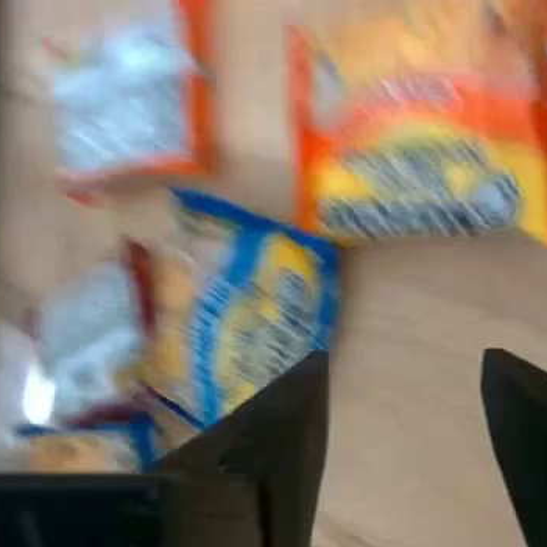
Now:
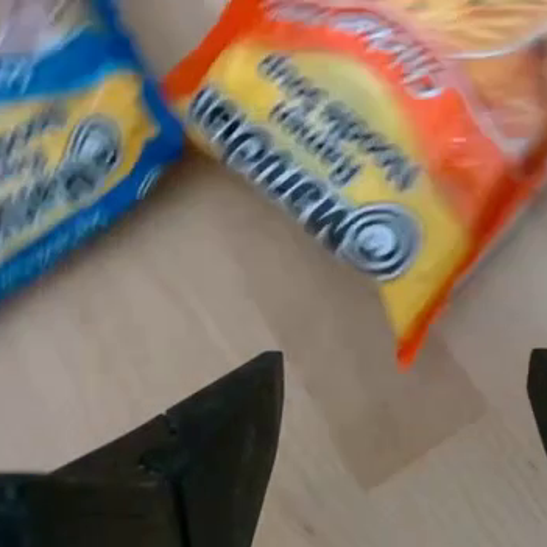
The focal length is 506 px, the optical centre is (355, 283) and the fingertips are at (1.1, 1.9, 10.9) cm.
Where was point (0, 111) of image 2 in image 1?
[226, 314]
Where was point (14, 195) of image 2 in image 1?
[269, 353]
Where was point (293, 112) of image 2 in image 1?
[384, 176]
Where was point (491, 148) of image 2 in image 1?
[511, 95]
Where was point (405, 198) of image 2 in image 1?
[488, 167]
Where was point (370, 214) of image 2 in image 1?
[476, 193]
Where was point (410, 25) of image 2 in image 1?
[406, 71]
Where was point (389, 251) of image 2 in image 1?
[504, 202]
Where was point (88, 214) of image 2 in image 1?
[318, 333]
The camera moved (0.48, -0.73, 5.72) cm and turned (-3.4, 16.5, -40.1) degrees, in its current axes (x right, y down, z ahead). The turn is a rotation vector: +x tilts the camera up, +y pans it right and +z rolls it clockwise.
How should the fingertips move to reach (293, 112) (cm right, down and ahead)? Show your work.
In image 1: (384, 176)
Lens distortion: small
Corrected for the turn = (384, 176) rotated by (3.4, -16.5, 40.1) degrees = (322, 141)
Disparity in x = 322 - 293 = 29 px
Pixels from centre = 322 - 355 = -33 px
Depth = (focal length * move right - pixels from centre * move ahead) / disparity = (506 * 0.48 - (-33) * 5.72) / 29 = (242.88 - (-188.76)) / 29 = 431.64 / 29 = 14.9 cm
Right of the camera = (x - centre x) * depth / focal length = (293 - 355) * 14.9 / 506 = -1.8 cm
Down from the camera = (y - centre y) * depth / focal length = (112 - 283) * 14.9 / 506 = -5.0 cm
Offset = (right, down, depth) - fingertips = (-1.8, -5.0, 14.9) - (1.1, 1.9, 10.9) = (-2.9, -6.9, 4.0) cm
Between the fingers? no
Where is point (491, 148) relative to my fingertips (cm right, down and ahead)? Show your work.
In image 1: (511, 95)
Lens distortion: small
Corrected for the turn = (511, 95) rotated by (3.4, -16.5, 40.1) degrees = (461, 168)
Disparity in x = 461 - 491 = -30 px
Pixels from centre = 461 - 355 = 106 px
Depth = (focal length * move right - pixels from centre * move ahead) / disparity = (506 * 0.48 - 106 * 5.72) / (-30) = (242.88 - 606.32) / (-30) = -363.44 / (-30) = 12.1 cm
Right of the camera = (x - centre x) * depth / focal length = (491 - 355) * 12.1 / 506 = 3.3 cm
Down from the camera = (y - centre y) * depth / focal length = (148 - 283) * 12.1 / 506 = -3.2 cm
Offset = (right, down, depth) - fingertips = (3.3, -3.2, 12.1) - (1.1, 1.9, 10.9) = (2.2, -5.1, 1.2) cm
Between the fingers? no
